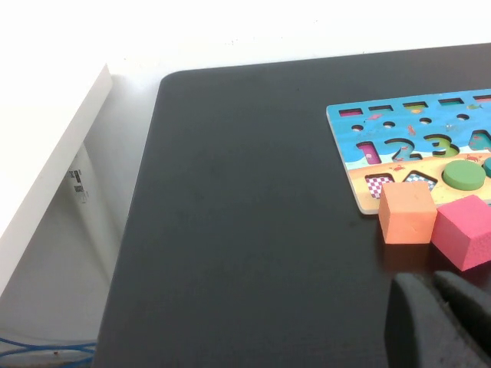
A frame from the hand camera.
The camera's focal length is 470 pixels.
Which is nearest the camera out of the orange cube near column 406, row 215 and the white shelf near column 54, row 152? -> Going with the orange cube.
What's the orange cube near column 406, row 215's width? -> Roughly 0.045 m.
